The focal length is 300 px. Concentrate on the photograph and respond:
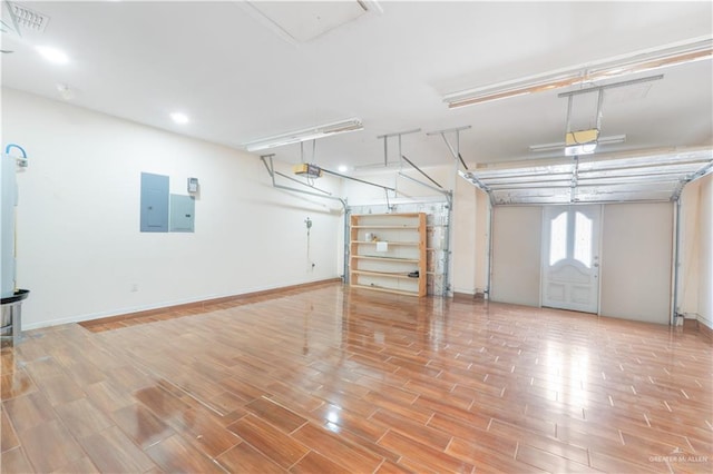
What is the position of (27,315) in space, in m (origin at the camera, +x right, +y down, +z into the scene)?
(-4.05, 0.97, 3.64)

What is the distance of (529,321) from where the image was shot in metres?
4.93

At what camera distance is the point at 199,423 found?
2061 millimetres

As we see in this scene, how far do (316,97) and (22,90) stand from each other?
11.7 ft

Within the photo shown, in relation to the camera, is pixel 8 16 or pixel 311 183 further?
pixel 311 183

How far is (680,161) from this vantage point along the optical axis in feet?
12.1

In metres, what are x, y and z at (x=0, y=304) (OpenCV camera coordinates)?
(-3.68, 0.70, 3.06)

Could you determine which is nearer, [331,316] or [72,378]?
[72,378]

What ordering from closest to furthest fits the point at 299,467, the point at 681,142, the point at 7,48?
the point at 299,467 → the point at 7,48 → the point at 681,142

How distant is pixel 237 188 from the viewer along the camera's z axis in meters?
5.94

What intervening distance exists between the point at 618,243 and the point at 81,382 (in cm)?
784

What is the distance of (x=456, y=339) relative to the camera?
3.89m

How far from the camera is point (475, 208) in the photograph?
6.48 meters

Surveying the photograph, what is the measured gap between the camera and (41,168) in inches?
146

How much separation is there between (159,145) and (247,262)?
2.59 meters

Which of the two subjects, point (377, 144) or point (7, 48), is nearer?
point (7, 48)

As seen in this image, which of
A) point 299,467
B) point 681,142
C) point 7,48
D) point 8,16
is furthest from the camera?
point 681,142

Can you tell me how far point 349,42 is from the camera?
2438mm

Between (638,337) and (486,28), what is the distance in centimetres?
472

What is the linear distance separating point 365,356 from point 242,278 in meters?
3.70

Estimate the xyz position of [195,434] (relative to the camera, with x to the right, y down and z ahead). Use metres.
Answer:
(-1.06, 1.30, 1.95)

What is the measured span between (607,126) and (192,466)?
18.8 ft

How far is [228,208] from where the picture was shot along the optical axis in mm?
5793
